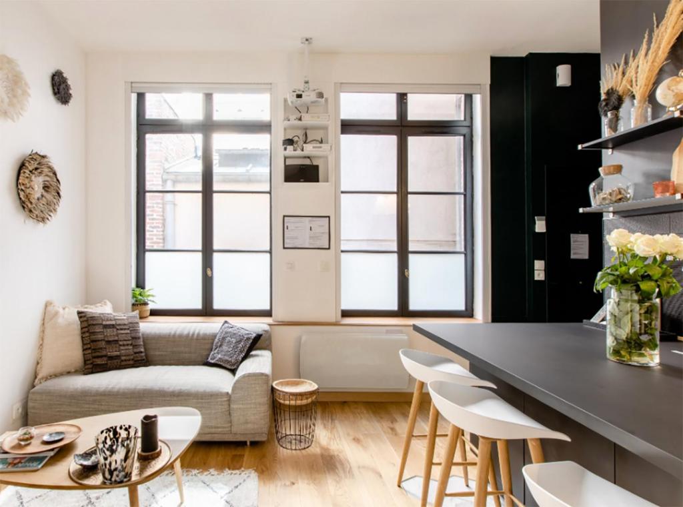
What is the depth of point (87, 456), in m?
1.641
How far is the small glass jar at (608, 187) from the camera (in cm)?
199.6
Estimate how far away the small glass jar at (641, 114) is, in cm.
196.6
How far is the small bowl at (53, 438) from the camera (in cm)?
182.0
